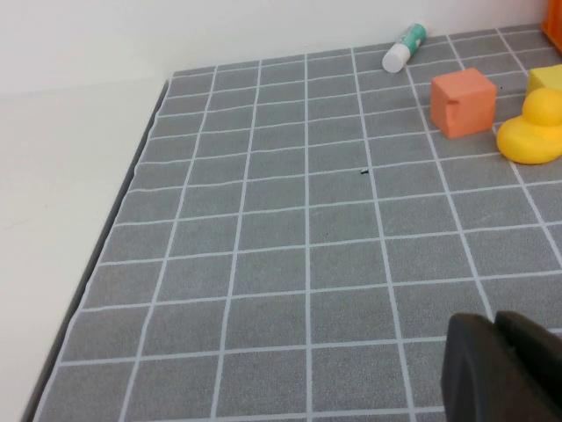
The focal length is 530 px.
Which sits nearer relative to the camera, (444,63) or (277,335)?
(277,335)

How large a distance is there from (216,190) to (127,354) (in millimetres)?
156

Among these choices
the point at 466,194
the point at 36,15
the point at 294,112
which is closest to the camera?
the point at 466,194

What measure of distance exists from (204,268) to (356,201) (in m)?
0.119

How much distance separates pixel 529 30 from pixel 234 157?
0.335m

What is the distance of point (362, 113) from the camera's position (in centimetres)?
47.5

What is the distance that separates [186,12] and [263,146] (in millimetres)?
208

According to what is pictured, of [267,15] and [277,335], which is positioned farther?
[267,15]

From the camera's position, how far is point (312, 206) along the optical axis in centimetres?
38.6

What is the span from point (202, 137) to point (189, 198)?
0.092 m

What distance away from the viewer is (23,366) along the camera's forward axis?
315 millimetres

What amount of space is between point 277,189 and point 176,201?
8.1 cm

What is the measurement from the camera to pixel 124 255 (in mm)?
379

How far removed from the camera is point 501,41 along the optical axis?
0.532 metres

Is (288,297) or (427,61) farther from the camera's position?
(427,61)

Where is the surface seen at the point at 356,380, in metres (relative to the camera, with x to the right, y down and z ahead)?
(0.040, 0.083, 0.272)

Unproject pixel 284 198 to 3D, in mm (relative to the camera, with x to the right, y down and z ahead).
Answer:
(5, -15, 399)

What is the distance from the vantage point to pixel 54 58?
0.616 meters

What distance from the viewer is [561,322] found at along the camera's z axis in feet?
0.913

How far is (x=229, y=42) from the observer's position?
58.8cm

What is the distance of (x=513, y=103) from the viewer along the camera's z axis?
0.443 meters

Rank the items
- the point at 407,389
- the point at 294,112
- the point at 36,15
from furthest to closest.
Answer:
1. the point at 36,15
2. the point at 294,112
3. the point at 407,389

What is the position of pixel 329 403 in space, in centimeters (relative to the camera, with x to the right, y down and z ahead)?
(2.6, 9.2, 26.5)
